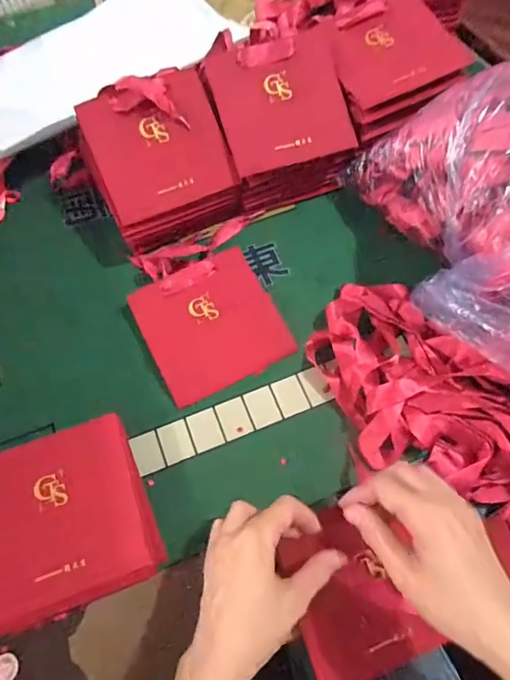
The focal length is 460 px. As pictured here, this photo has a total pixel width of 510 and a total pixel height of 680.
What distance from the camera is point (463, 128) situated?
1.425 ft

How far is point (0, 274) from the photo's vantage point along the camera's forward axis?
53.7cm

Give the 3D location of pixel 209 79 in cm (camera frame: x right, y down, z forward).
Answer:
(-5.1, -28.9, 50.6)

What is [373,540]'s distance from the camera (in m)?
0.324

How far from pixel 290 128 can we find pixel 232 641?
485 mm

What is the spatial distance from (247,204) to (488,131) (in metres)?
0.257

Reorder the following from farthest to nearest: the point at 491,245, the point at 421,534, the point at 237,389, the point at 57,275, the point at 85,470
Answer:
the point at 57,275 → the point at 237,389 → the point at 85,470 → the point at 491,245 → the point at 421,534

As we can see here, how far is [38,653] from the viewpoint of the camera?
38.5 centimetres

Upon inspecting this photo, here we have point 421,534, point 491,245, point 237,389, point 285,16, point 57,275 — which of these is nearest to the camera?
point 421,534

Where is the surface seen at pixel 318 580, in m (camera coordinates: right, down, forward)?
(0.047, 0.176, 0.334)

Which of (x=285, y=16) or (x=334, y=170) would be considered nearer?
(x=334, y=170)

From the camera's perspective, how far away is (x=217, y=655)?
0.293 metres

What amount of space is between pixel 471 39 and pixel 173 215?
58.3cm

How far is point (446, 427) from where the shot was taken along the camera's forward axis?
1.370 ft

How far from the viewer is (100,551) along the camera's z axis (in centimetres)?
38.5

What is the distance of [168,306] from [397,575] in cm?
33.0

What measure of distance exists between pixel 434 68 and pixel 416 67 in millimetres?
20

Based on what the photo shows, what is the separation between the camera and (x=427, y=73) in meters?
0.515

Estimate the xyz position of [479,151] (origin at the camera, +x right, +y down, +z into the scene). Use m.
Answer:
(0.197, -0.165, 0.400)

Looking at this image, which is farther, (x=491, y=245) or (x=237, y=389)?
(x=237, y=389)

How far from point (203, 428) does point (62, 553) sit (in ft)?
0.531

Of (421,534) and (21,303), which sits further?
(21,303)

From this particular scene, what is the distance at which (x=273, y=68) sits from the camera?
508mm
